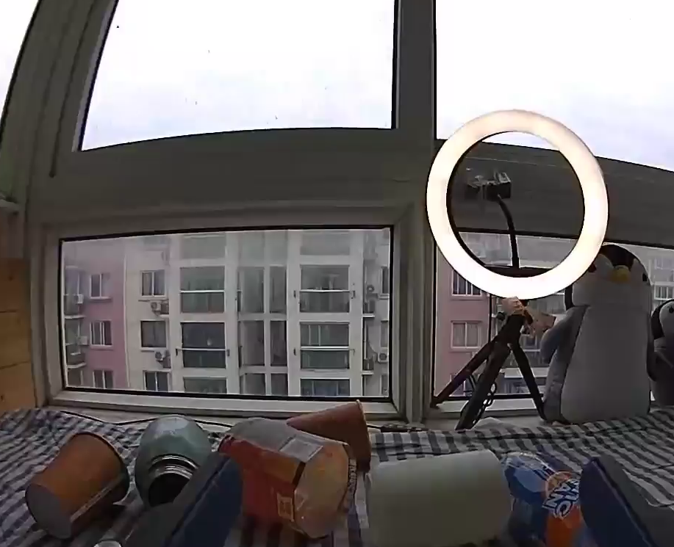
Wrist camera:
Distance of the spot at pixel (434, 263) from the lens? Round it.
The spot at pixel (434, 263) sits about 71 centimeters away.
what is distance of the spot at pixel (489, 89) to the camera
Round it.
About 74 centimeters from the camera.
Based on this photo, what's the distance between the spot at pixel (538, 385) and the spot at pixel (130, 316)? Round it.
72 centimeters or so.
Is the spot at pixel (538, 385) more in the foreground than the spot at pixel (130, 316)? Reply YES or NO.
YES
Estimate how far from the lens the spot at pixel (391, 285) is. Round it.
Somewhere near 74 centimeters.
